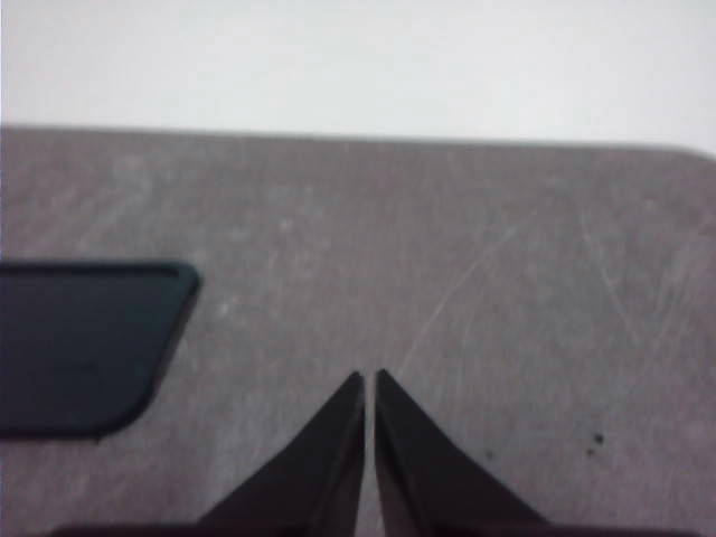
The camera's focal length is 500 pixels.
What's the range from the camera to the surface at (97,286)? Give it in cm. roughly 36cm
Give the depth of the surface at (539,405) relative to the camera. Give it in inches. roughly 11in
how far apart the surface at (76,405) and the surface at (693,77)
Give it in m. roughly 0.78m
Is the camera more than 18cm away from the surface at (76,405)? yes
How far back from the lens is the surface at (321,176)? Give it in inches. roughly 22in
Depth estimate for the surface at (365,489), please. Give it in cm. roughly 24cm
